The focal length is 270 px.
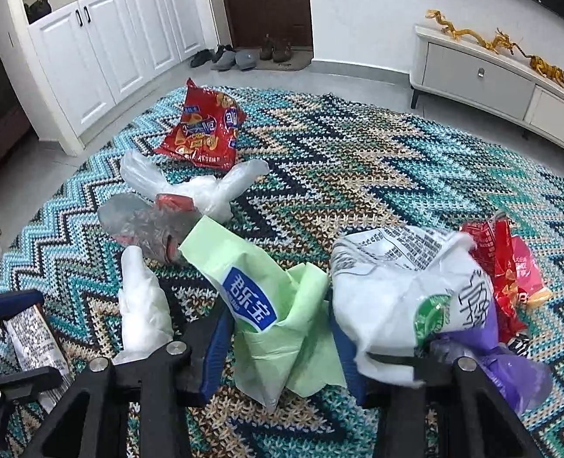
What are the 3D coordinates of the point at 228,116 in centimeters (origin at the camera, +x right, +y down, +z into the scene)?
(-4.4, -9.2, 20.5)

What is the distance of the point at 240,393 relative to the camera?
112 mm

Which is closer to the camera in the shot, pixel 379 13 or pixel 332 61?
pixel 379 13

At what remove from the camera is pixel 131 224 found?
0.156 metres

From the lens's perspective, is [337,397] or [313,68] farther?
[313,68]

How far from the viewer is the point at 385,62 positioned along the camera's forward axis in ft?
4.100

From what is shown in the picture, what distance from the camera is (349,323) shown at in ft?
0.277

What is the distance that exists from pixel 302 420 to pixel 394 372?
0.064m

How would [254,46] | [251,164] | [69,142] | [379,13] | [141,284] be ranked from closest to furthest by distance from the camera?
[141,284]
[251,164]
[379,13]
[69,142]
[254,46]

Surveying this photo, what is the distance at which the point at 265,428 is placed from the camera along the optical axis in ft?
0.328

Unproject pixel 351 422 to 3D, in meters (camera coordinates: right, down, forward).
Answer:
(0.032, 0.089, 0.097)

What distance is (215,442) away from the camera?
0.313ft

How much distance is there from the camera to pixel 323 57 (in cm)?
139.6

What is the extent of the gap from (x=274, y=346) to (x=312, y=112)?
0.233m

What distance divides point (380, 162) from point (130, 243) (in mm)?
195

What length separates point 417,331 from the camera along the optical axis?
0.073m

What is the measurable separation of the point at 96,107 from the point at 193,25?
1138 millimetres

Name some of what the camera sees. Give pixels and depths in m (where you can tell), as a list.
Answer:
- pale green plastic bag (269, 318): 0.099 m
- white printed bag (409, 296): 0.079 m
- white tissue wad (142, 309): 0.116 m
- silver printed snack wrapper (36, 333)
- red chip bag (204, 131): 0.216 m
- red wrapper (500, 266): 0.096 m
